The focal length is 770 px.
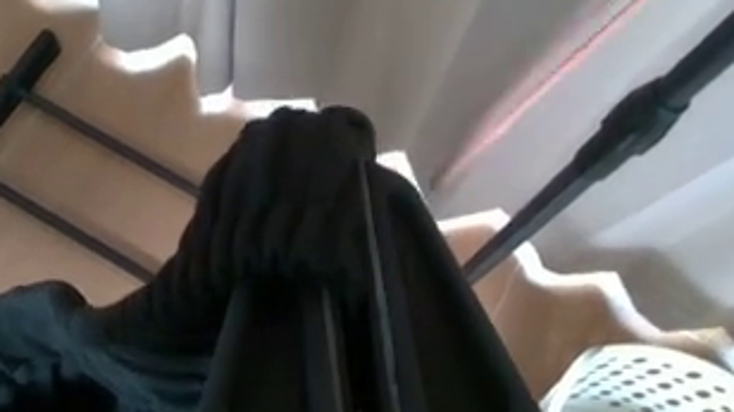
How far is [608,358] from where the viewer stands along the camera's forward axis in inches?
37.69

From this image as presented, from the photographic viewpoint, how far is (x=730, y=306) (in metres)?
1.156

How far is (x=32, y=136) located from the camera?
49.87 inches

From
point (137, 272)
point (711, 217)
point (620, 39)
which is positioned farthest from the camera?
point (137, 272)

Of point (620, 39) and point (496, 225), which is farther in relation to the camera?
point (496, 225)

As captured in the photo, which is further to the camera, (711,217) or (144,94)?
(144,94)

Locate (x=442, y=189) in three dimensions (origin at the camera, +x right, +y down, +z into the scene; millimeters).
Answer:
(114, -27, 1257)

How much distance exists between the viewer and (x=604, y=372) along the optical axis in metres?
1.015

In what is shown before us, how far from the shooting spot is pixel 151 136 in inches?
51.64

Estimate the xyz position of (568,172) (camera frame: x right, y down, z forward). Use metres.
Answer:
(0.137, -0.023, 0.557)

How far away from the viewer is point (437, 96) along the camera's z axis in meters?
1.142

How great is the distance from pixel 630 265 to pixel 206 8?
754mm

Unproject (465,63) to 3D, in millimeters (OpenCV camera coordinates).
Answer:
(124, -185, 1032)

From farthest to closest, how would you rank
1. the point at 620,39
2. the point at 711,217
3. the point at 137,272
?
the point at 137,272 > the point at 711,217 > the point at 620,39

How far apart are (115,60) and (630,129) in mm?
1082

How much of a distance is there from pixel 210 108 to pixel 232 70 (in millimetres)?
147

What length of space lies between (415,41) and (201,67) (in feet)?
1.268

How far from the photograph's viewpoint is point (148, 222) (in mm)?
1254

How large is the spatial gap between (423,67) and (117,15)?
1.688 feet

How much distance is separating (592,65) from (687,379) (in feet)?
1.415

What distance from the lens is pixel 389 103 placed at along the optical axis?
1.163 metres

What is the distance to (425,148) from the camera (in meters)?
1.257
